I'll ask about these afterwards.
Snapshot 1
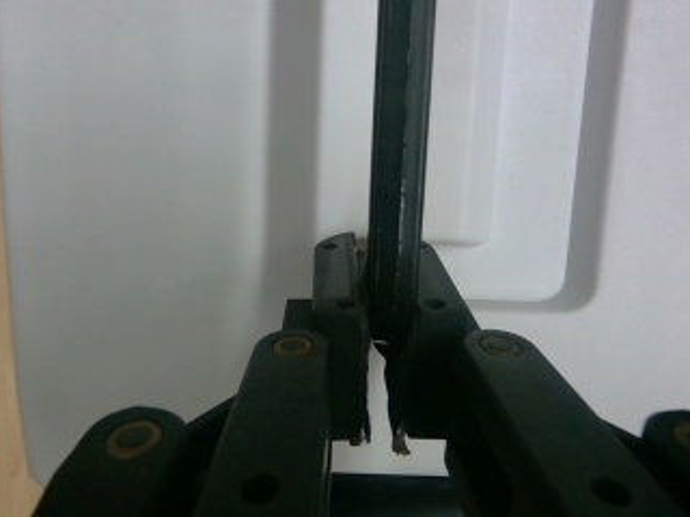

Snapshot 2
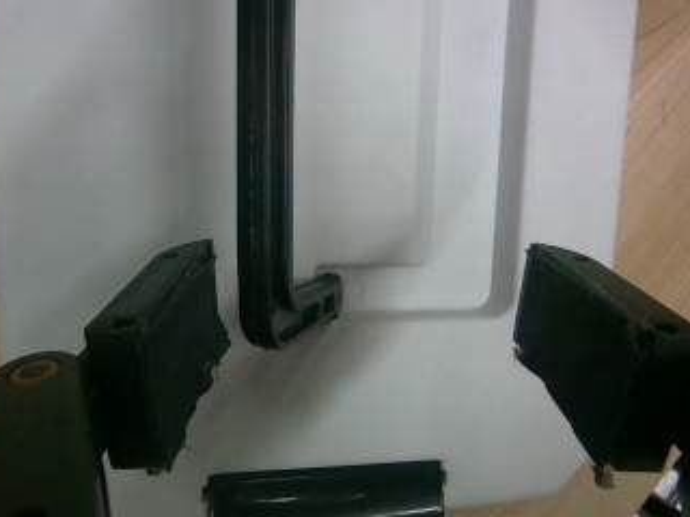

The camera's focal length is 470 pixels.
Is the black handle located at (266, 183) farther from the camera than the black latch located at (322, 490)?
no
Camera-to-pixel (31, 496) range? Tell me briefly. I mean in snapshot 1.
Pixel (31, 496) appears at a camera distance of 305 millimetres.
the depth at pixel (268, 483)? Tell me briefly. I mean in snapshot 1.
The distance between the lens and pixel (268, 483) is 50 millimetres.
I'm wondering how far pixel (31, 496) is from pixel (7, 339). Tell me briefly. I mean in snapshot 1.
Pixel (7, 339) and pixel (31, 496) sit about 112 millimetres from each other.
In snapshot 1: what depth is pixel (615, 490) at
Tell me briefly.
The range from the camera to pixel (615, 490) is 50 millimetres.
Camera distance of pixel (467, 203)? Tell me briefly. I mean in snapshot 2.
Measured from the camera, pixel (467, 203) is 139 millimetres away.
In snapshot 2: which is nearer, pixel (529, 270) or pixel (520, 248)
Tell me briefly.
Of pixel (529, 270) and pixel (520, 248), the lower depth value goes to pixel (529, 270).
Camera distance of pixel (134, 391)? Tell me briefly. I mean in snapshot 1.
The distance from the camera to pixel (134, 391) is 162 millimetres.
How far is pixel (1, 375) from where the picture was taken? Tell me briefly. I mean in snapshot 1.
Looking through the camera, pixel (1, 375) is about 289 millimetres away.
